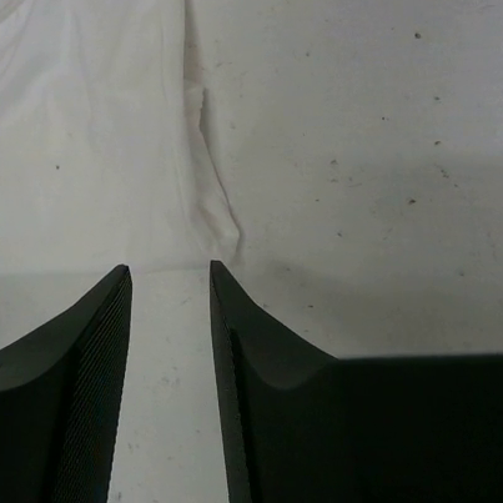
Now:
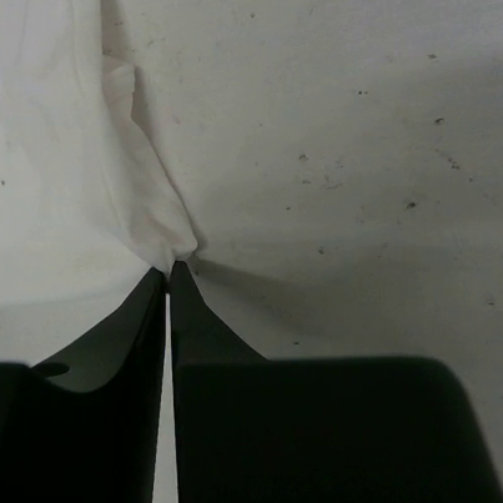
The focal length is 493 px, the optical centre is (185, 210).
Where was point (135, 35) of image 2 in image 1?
[206, 57]
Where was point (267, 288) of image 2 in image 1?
[292, 263]
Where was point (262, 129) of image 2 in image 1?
[304, 138]
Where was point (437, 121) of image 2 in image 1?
[436, 143]
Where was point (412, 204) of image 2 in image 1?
[412, 200]
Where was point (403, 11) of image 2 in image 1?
[420, 66]
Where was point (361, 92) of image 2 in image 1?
[383, 119]
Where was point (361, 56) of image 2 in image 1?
[386, 93]
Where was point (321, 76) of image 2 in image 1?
[355, 104]
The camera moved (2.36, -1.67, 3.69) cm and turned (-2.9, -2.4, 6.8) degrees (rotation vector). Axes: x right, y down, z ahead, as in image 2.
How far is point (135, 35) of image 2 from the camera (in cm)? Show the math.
Same point in image 1: (206, 57)
Lens distortion: small
Corrected for the turn = (206, 57) rotated by (2.9, 2.4, -6.8) degrees = (207, 26)
Shift in x = 207 - 135 = 72 px
Pixels from centre = 207 - 185 = 22 px
Depth = (focal length · move right - pixels from centre · move ahead) / shift = (493 · 2.36 - 22 · 3.69) / 72 = (1163.48 - 81.18) / 72 = 1082.3 / 72 = 15.0 cm
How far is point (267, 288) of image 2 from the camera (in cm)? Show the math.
Same point in image 1: (292, 263)
Lens distortion: small
Corrected for the turn = (292, 263) rotated by (2.9, 2.4, -6.8) degrees = (317, 224)
Shift in y = 224 - 288 = -64 px
Pixels from centre = 224 - 210 = 14 px
Depth = (focal length · move down - pixels from centre · move ahead) / shift = (493 · (-1.67) - 14 · 3.69) / (-64) = (-823.31 - 51.66) / (-64) = -874.97 / (-64) = 13.7 cm
